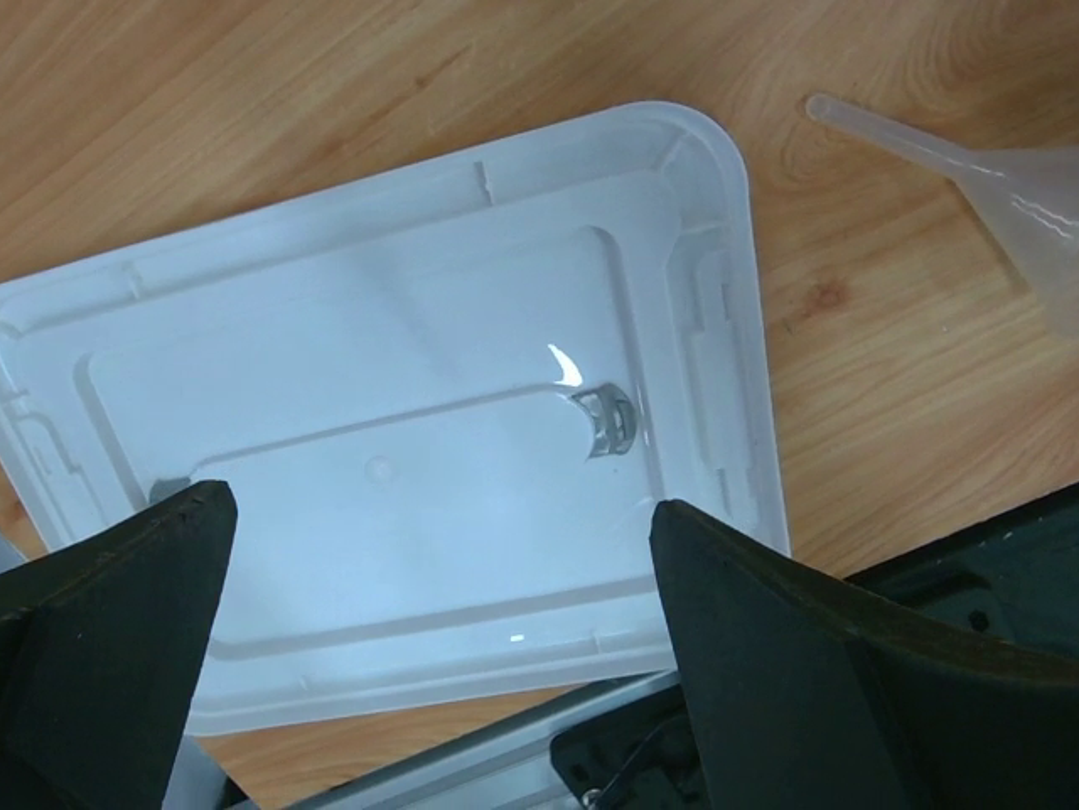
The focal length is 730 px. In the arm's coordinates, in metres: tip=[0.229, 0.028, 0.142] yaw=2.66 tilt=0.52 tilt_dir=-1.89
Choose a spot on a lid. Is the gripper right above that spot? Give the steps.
Lid: at (442, 350)
Going straight down, the gripper lands at: (479, 341)
Error right in the image ≈ -0.014 m
Error up in the image ≈ -0.004 m
Image right, in the arm's axes = (cos(yaw), sin(yaw)) = (cos(2.66), sin(2.66)) = (-0.886, 0.463)
Image up, in the arm's axes = (-sin(yaw), cos(yaw)) = (-0.463, -0.886)
Move = error right × image right + error up × image up = -0.014 × (-0.886, 0.463) + (-0.004) × (-0.463, -0.886) = (0.014, -0.003) m
New position = tip + move = (0.229, 0.028) + (0.014, -0.003) = (0.243, 0.025) m
Distance to move = √(0.014² + (-0.003)²) = 0.014 m
Lined up (within 0.02 m)? 0.014 < 0.02, so yes
